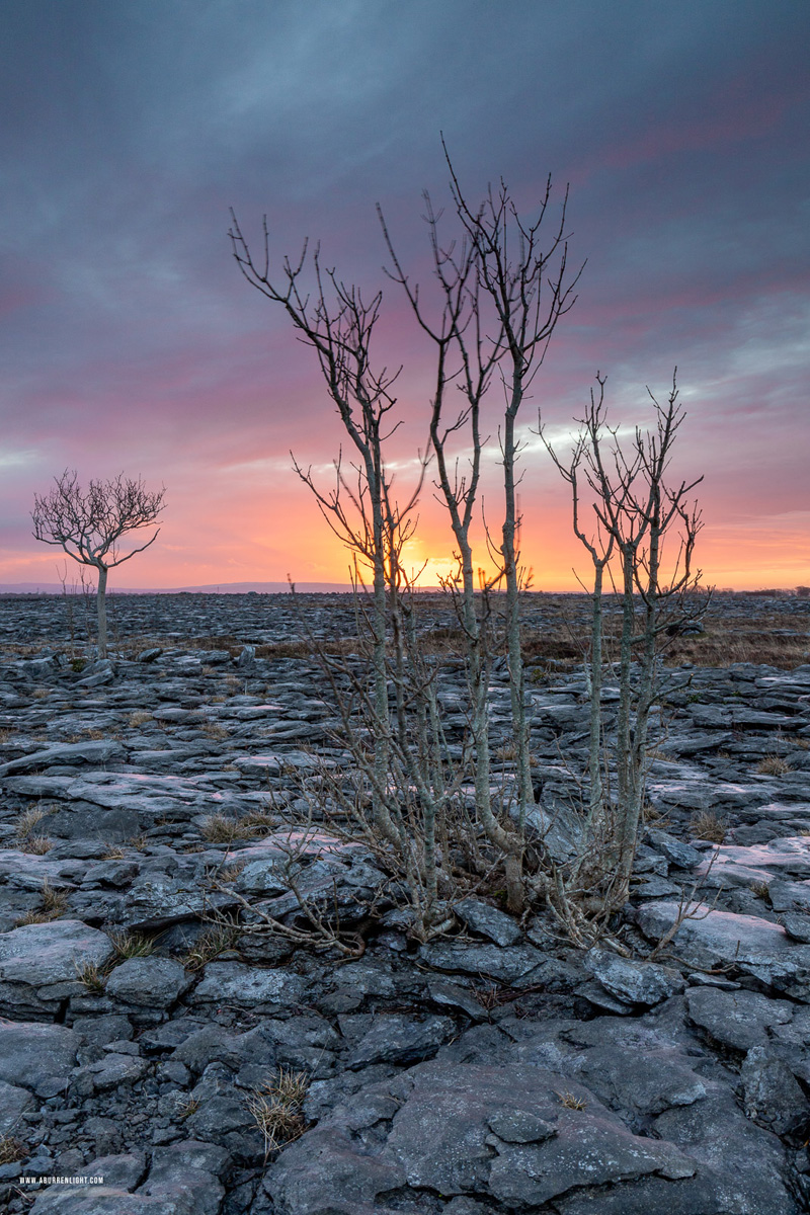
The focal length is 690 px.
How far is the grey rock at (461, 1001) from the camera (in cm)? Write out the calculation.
Edges: (427, 985), (488, 1013)
Physical span ≈ 38.6 cm
Span in pixels = √((488 − 427)² + (1013 − 985)²) = 67 px
Depth = focal length × physical span ÷ span in pixels = 690 × 38.6 ÷ 67 = 397.5 cm
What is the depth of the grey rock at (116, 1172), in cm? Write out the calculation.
Edges: (81, 1168), (142, 1178)
Physical span ≈ 25.0 cm
Span in pixels = √((142 − 81)² + (1178 − 1168)²) = 62 px
Depth = focal length × physical span ÷ span in pixels = 690 × 25.0 ÷ 62 = 278.2 cm
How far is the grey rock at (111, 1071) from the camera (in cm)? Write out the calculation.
Edges: (73, 1082), (148, 1061)
Physical span ≈ 38.8 cm
Span in pixels = √((148 − 73)² + (1082 − 1061)²) = 78 px
Depth = focal length × physical span ÷ span in pixels = 690 × 38.8 ÷ 78 = 343.2 cm
